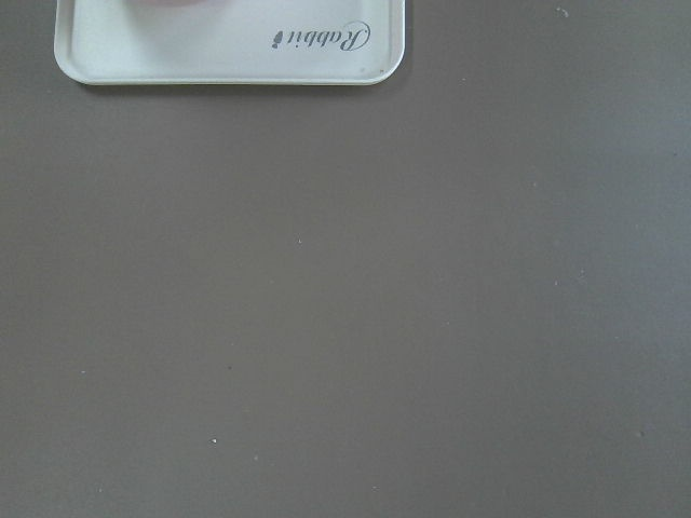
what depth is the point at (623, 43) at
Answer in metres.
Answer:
0.449 metres.
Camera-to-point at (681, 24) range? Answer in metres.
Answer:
0.451 metres.
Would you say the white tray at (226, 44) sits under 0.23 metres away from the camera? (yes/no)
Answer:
No.
